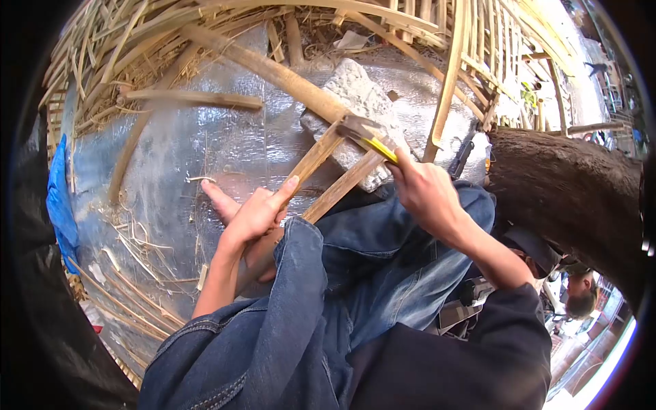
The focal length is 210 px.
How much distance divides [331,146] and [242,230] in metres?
0.183

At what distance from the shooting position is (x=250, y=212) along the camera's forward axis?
0.280m

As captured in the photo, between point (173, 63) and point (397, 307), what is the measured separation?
754 millimetres

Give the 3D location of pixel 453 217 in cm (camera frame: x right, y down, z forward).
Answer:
(15.5, 2.1, 24.6)

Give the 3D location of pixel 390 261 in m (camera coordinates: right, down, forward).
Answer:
(0.098, 0.107, 0.355)

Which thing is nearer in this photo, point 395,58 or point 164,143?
point 164,143

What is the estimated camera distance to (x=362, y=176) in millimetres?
333

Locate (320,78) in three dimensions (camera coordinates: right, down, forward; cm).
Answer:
(-3.2, -26.1, 39.1)

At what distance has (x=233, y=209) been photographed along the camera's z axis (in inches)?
13.83

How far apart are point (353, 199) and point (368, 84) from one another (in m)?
0.209

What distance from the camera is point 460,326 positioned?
1.567 ft

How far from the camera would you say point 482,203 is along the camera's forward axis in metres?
0.327

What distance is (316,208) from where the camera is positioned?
0.333 meters

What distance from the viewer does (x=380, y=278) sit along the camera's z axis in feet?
1.189

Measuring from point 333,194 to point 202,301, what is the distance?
0.274 m

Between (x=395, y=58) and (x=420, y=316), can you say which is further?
(x=395, y=58)

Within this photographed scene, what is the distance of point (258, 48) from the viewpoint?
1.166ft

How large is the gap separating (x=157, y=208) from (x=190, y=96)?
277mm

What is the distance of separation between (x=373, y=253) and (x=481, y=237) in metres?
0.182

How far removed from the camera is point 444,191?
248 mm

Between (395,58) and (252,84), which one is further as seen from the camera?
(395,58)
